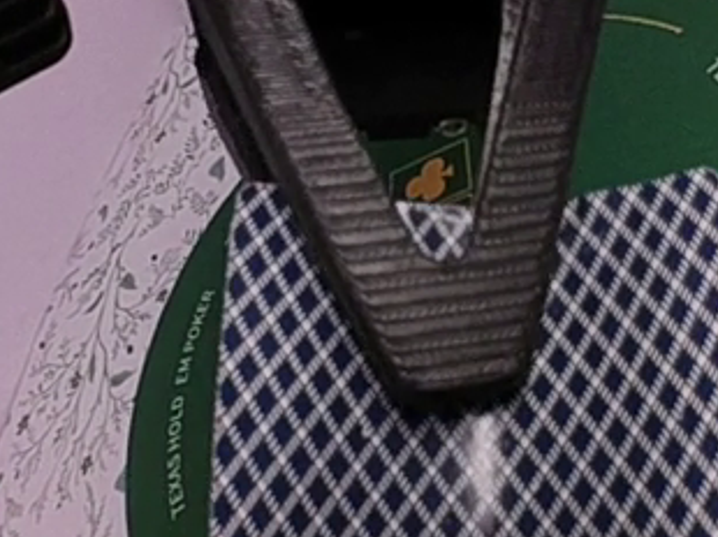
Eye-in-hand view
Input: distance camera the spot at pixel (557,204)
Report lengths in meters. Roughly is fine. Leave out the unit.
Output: 0.08
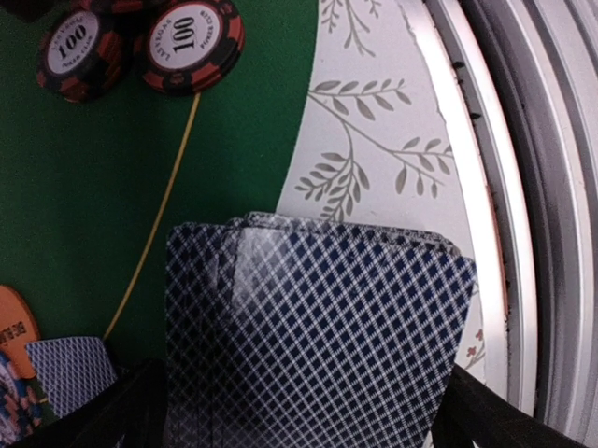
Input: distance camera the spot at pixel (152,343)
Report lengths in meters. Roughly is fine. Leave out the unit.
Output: 0.10
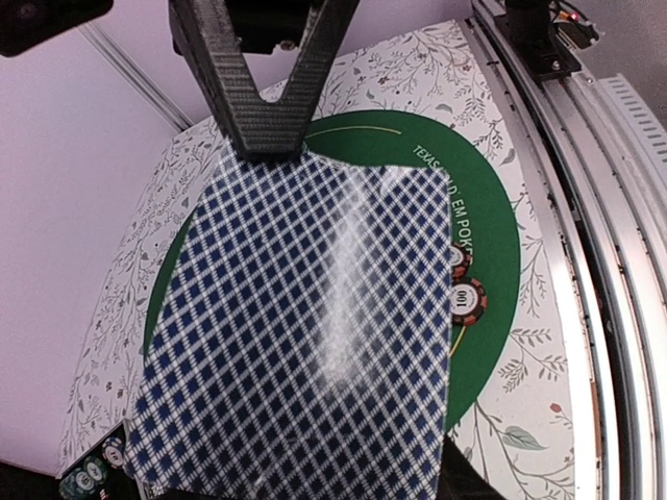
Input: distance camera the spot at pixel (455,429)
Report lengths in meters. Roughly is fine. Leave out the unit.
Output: 0.22
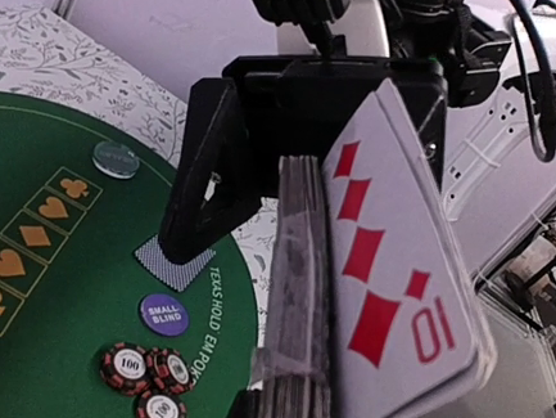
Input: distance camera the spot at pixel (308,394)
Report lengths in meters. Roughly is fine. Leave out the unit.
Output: 0.06
